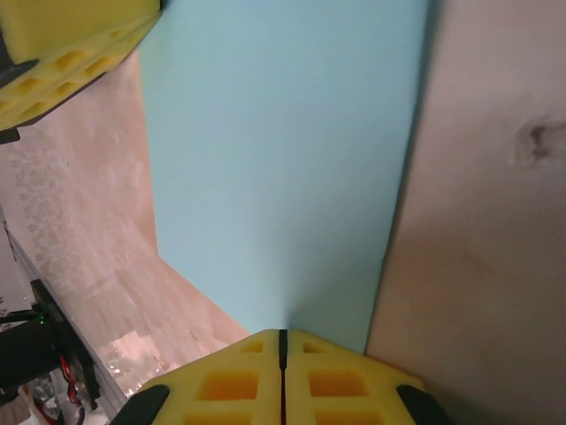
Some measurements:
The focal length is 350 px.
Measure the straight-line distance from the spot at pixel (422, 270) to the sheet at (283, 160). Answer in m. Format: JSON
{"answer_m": 0.037}
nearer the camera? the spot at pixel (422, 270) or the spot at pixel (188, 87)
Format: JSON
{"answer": "spot at pixel (422, 270)"}
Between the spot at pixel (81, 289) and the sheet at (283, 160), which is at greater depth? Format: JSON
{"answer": "spot at pixel (81, 289)"}
